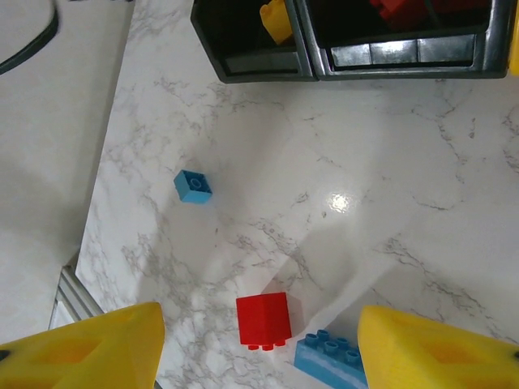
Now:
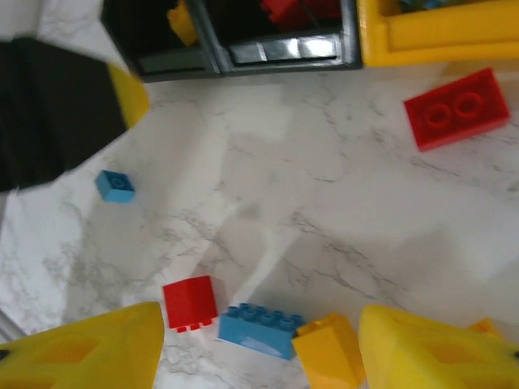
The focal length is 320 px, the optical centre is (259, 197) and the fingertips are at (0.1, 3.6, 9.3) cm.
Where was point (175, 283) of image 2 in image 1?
[250, 296]
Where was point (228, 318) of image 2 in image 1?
[306, 346]
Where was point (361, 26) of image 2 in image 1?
[514, 25]
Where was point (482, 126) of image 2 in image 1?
out of view
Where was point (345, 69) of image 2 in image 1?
[477, 77]
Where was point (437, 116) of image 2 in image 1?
out of view
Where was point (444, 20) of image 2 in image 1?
out of view
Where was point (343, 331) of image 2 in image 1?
out of view
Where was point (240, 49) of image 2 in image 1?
[342, 50]
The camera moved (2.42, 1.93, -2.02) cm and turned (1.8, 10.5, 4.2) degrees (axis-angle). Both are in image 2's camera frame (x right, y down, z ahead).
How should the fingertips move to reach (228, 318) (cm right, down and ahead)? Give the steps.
In image 1: (306, 346)
Lens distortion: small
With the camera's turn undone = (306, 346) rotated by (-1.8, -10.5, -4.2) degrees = (258, 355)
Shift in y = 355 − 318 = 37 px
Pixels from centre = 355 − 197 = 158 px
Depth = (focal length × move down − pixels from centre × move ahead) / shift = (320 × 1.93 − 158 × (-2.02)) / 37 = (617.6 − (-319.16)) / 37 = 936.76 / 37 = 25.3 cm
Right of the camera = (x − centre x) × depth / focal length = (228 − 259) × 25.3 / 320 = -2.5 cm
Down from the camera = (y − centre y) × depth / focal length = (318 − 197) × 25.3 / 320 = 9.6 cm
From the fingertips = (right, down, depth) − fingertips = (-2.5, 9.6, 25.3) − (0.1, 3.6, 9.3) = (-2.6, 6.0, 16.0) cm
If I closed now, would that point be between the fingertips? no
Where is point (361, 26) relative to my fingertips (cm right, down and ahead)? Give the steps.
In image 1: (514, 25)
Lens distortion: small
With the camera's turn undone = (514, 25) rotated by (-1.8, -10.5, -4.2) degrees = (416, 42)
Shift in x = 416 − 361 = 55 px
Pixels from centre = 416 − 259 = 157 px
Depth = (focal length × move right − pixels from centre × move ahead) / shift = (320 × 2.42 − 157 × (-2.02)) / 55 = (774.4 − (-317.14)) / 55 = 1091.54 / 55 = 19.8 cm
Right of the camera = (x − centre x) × depth / focal length = (361 − 259) × 19.8 / 320 = 6.3 cm
Down from the camera = (y − centre y) × depth / focal length = (26 − 197) × 19.8 / 320 = -10.6 cm
From the fingertips = (right, down, depth) − fingertips = (6.3, -10.6, 19.8) − (0.1, 3.6, 9.3) = (6.2, -14.2, 10.5) cm
If I closed now, would that point be between the fingertips? no
